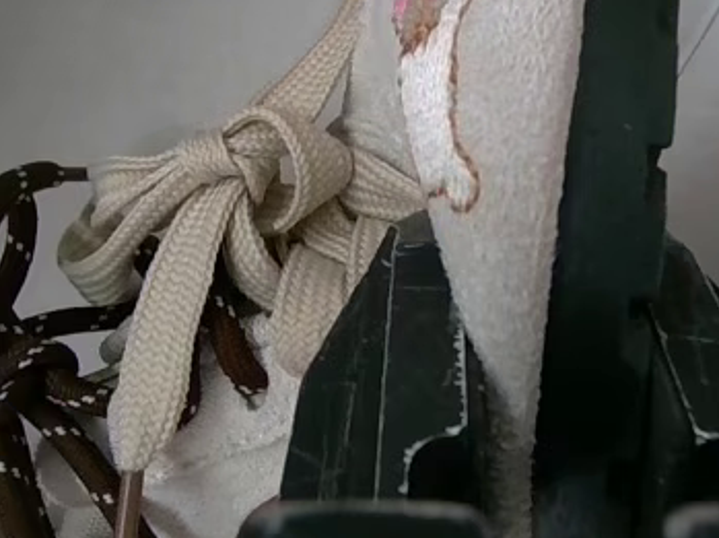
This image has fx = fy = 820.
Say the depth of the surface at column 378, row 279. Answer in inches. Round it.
About 3 in from the camera.
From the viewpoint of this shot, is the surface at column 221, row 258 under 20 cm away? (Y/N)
Y
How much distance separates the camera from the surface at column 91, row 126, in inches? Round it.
8 in or so.
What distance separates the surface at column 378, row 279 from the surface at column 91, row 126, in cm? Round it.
Just about 16 cm.
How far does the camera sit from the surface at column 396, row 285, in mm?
Its depth is about 73 mm.
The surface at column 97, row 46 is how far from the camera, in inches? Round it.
Somewhere near 8 in.
